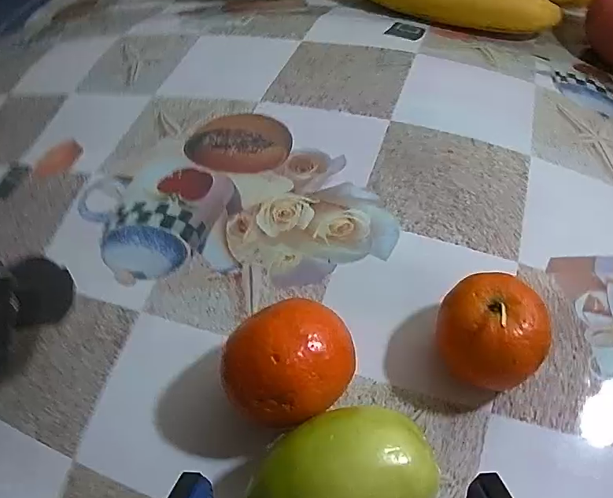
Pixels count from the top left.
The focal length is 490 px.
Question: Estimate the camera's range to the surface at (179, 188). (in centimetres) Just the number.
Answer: 21.3

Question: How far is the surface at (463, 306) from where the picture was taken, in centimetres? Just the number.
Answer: 13.7

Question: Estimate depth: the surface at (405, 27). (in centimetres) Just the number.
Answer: 27.6

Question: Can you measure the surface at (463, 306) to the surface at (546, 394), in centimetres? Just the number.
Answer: 4.7

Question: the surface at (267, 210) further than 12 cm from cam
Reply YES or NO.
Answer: YES

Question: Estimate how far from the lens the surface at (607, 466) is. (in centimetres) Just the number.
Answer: 12.6

